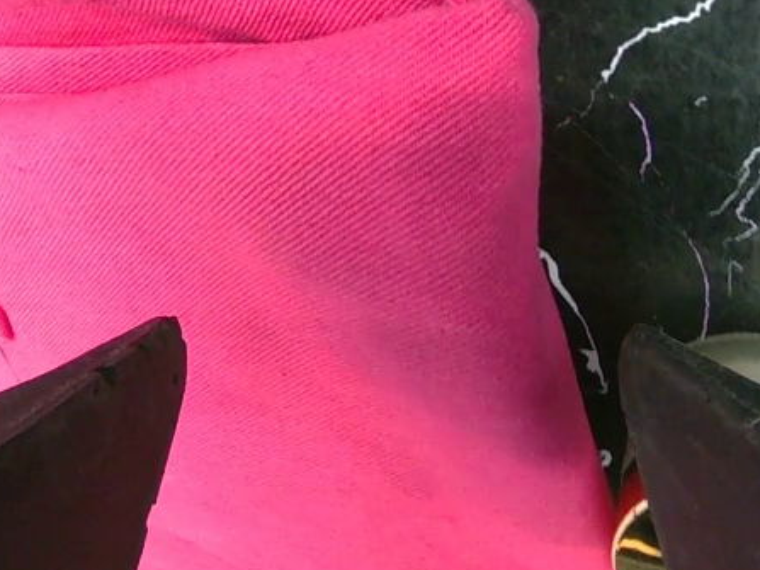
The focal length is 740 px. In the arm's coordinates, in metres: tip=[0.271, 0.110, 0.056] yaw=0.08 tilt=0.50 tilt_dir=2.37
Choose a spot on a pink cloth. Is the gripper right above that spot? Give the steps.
Pink cloth: pixel (216, 140)
Going straight down, the gripper lands at: (400, 336)
Offset right in the picture ~ -0.038 m
Offset up in the picture ~ 0.037 m
Picture right, in the arm's axes = (cos(yaw), sin(yaw)) = (cos(0.08), sin(0.08)) = (0.997, 0.080)
Picture up, in the arm's axes = (-sin(yaw), cos(yaw)) = (-0.080, 0.997)
Move = offset right * picture right + offset up * picture up = -0.038 * (0.997, 0.080) + 0.037 * (-0.080, 0.997) = (-0.041, 0.034) m
Target = tip + move = (0.271, 0.110) + (-0.041, 0.034) = (0.230, 0.144) m
Length of the move = sqrt((-0.041)**2 + 0.034**2) = 0.053 m
Lined up (within 0.02 m)? 0.053 >= 0.02, so no
